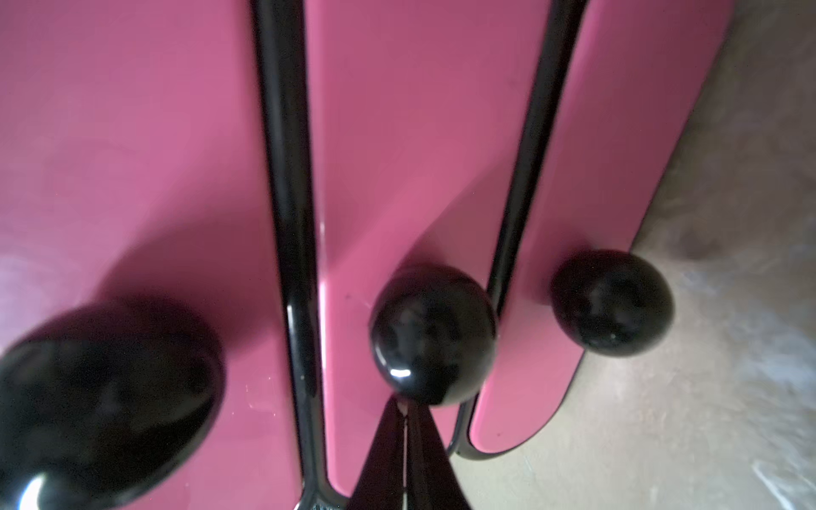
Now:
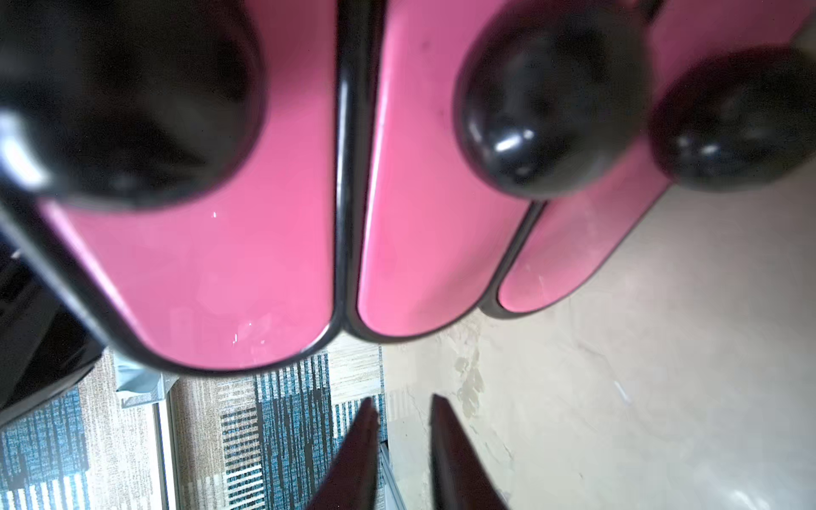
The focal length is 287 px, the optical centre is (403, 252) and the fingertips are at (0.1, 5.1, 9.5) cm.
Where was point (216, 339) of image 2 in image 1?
[231, 463]
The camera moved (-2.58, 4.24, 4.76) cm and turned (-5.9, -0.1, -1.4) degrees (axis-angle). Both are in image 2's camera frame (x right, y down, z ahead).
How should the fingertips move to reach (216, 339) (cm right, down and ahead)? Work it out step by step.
Match in image 1: (231, 463)
Lens distortion: small, but non-square pixels can throw off triangulation
Depth ≈ 7.9 cm
Right of the camera ≈ -5.1 cm
Down from the camera ≈ 2.2 cm
From the fingertips = (right, down, depth) − fingertips = (-5.1, 2.2, 7.9) − (0.1, 5.1, 9.5) = (-5.2, -2.9, -1.6) cm
Is that point where the fingertips would close? no
